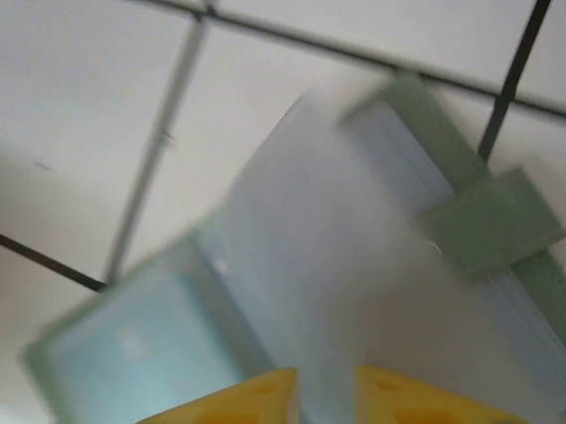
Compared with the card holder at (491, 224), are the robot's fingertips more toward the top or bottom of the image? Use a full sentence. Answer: The robot's fingertips are nearer the bottom of the image than the card holder at (491, 224).
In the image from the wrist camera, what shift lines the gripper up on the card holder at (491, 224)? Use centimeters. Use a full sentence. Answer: For the TCP to aim directly at the card holder at (491, 224), the required in-plane correction is 4.7 cm to the right and 2.8 cm up.
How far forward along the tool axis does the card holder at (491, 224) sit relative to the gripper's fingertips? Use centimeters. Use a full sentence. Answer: Counting only the direction the gripper points, the card holder at (491, 224) is ahead of the jaw tips by 3.3 cm.
